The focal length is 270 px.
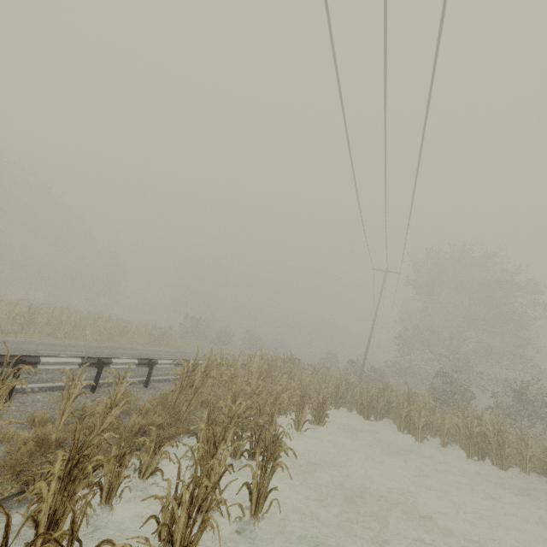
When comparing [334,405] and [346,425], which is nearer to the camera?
[346,425]

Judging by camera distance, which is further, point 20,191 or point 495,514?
point 20,191

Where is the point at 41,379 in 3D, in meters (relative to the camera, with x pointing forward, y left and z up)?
(7.45, 6.32, -2.88)

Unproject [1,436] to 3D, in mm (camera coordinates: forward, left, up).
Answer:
(4488, 4467, -2672)

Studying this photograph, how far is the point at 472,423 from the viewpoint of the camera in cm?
1089

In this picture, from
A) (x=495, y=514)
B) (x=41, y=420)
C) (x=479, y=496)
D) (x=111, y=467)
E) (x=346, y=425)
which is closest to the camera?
(x=111, y=467)

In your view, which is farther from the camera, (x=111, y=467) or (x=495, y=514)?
(x=495, y=514)

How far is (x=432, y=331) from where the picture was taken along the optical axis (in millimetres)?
28672

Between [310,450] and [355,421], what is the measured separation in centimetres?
546

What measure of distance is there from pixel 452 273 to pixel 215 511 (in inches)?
1220

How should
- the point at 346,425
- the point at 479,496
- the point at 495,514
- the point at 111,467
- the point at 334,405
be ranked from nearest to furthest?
the point at 111,467
the point at 495,514
the point at 479,496
the point at 346,425
the point at 334,405

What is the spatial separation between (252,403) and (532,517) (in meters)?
8.54

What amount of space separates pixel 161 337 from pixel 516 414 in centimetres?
2537

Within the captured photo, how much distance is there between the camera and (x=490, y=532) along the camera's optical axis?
6648 millimetres

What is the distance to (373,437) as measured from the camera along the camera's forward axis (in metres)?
12.0

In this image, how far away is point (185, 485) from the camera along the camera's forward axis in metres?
3.27

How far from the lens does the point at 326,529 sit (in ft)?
17.6
